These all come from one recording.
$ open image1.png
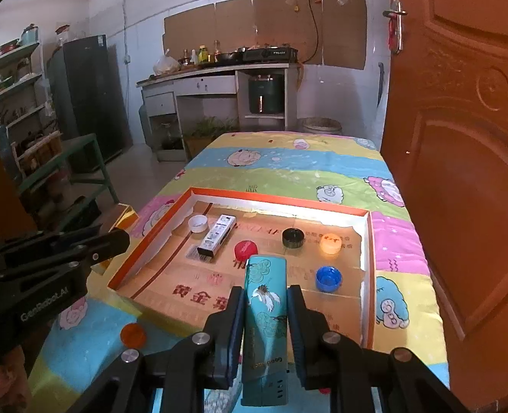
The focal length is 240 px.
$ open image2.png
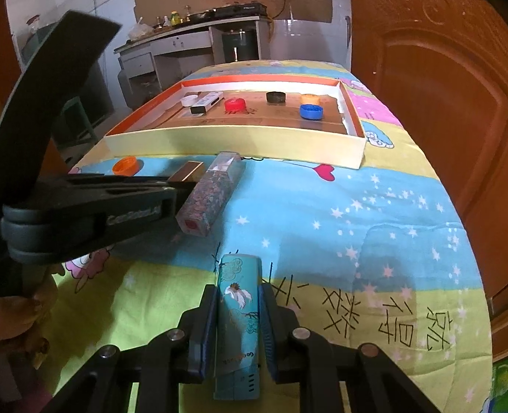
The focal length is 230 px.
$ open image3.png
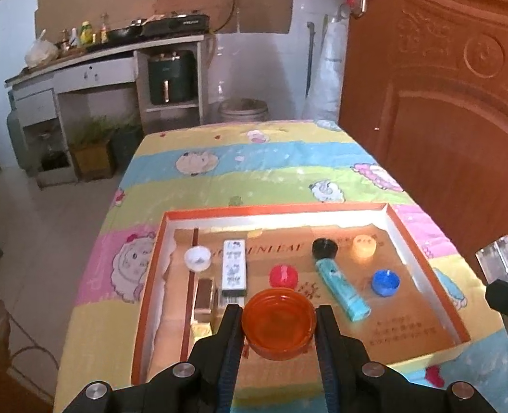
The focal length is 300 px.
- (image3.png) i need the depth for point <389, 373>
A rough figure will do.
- 7 centimeters
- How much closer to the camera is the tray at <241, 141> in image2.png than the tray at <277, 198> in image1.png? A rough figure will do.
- 15 centimeters
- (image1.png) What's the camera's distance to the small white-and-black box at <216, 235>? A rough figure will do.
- 33 centimeters
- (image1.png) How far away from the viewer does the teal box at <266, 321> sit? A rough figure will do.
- 10 centimeters
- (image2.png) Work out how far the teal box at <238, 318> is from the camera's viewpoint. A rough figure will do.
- 10 centimeters
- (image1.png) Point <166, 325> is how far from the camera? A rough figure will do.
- 22 centimeters
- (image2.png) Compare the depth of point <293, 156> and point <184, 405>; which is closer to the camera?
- Point <184, 405>
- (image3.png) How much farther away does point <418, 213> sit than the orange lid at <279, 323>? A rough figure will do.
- 30 centimeters
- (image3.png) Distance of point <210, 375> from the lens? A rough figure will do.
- 8 centimeters
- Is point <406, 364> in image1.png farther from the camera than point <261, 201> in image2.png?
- No
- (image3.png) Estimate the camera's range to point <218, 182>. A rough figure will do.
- 49 centimeters
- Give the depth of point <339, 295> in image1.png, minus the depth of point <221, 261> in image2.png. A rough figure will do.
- 11 centimeters
